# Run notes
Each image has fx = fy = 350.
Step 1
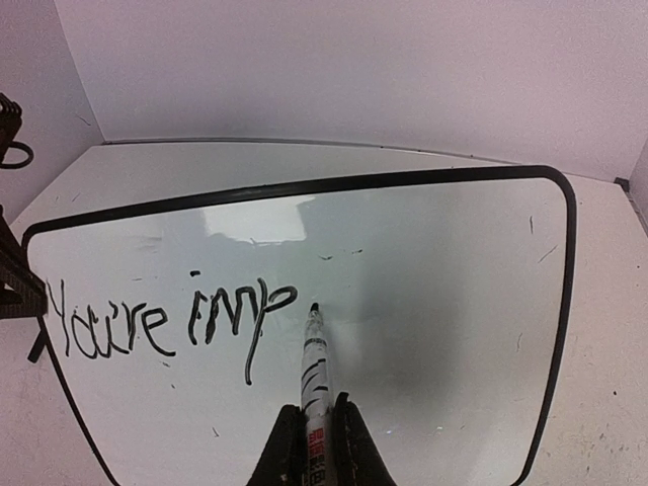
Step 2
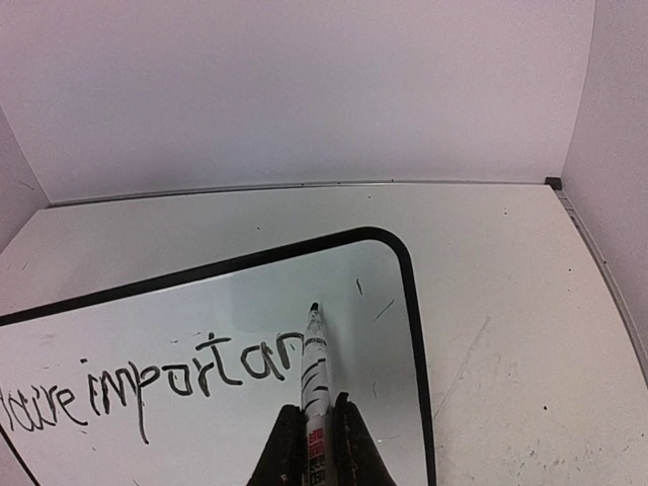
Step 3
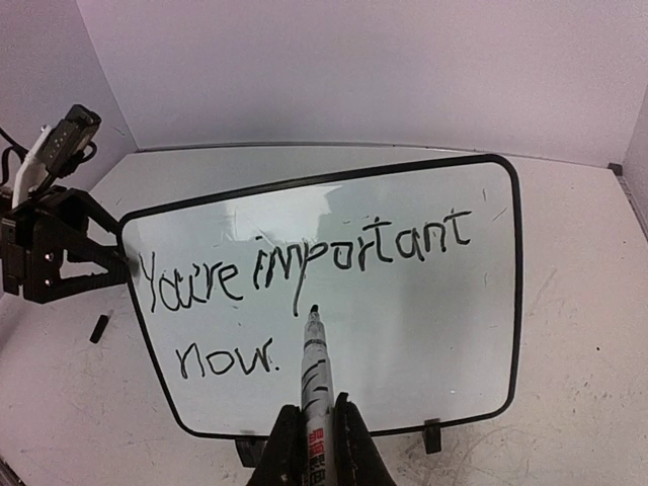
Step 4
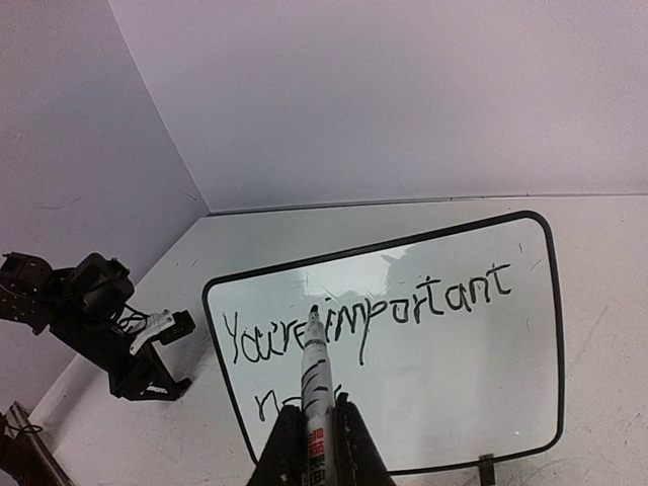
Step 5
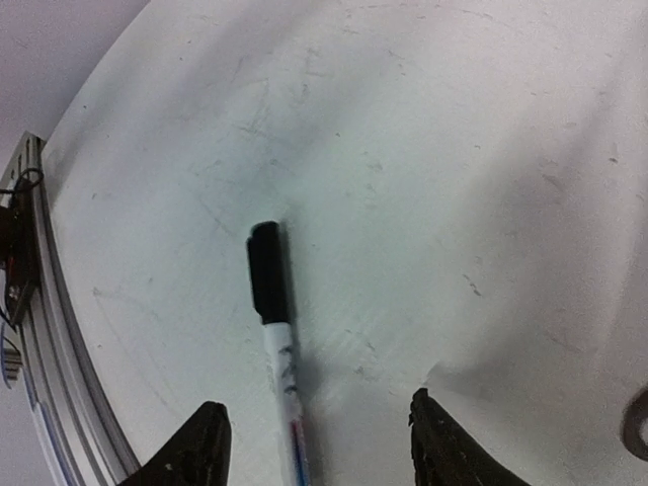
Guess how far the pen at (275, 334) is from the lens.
0.134 m
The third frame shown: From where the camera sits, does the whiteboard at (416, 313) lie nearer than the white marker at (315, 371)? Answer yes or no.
no
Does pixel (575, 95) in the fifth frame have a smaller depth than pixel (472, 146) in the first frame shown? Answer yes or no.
yes
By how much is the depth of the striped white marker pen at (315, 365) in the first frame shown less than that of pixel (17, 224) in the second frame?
0.534 m
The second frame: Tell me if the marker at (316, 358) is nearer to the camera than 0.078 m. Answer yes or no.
no
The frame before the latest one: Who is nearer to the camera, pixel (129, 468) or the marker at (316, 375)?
the marker at (316, 375)
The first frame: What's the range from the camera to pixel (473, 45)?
0.412 m
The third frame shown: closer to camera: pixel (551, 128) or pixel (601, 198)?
pixel (601, 198)
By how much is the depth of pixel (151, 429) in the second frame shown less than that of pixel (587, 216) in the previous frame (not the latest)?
0.288 m
